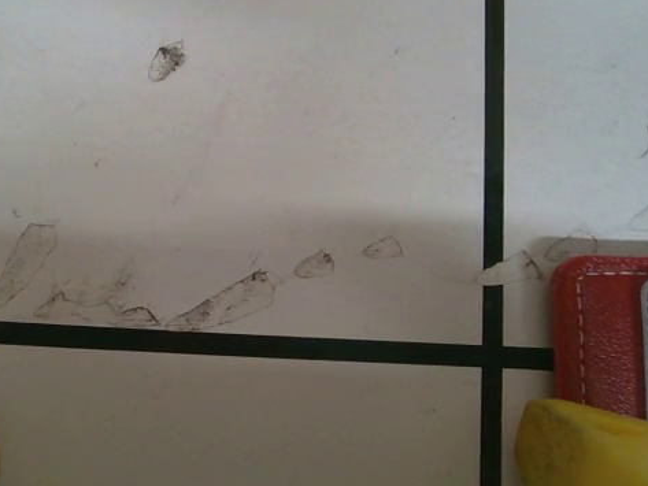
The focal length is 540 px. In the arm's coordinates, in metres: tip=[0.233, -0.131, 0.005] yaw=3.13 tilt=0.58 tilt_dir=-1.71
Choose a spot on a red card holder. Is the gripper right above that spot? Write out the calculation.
Red card holder: at (595, 289)
Where the gripper would land: (251, 422)
Error right in the picture ≈ 0.060 m
Error up in the picture ≈ 0.023 m
Picture right, in the arm's axes = (cos(yaw), sin(yaw)) = (cos(3.13), sin(3.13)) = (-1.000, 0.012)
Picture up, in the arm's axes = (-sin(yaw), cos(yaw)) = (-0.012, -1.000)
Move = error right * picture right + error up * picture up = 0.060 * (-1.000, 0.012) + 0.023 * (-0.012, -1.000) = (-0.060, -0.022) m
Target = tip + move = (0.233, -0.131) + (-0.060, -0.022) = (0.173, -0.153) m
Distance to move = sqrt((-0.060)^2 + (-0.022)^2) = 0.064 m
Lined up (within 0.02 m)? 0.064 >= 0.02, so no
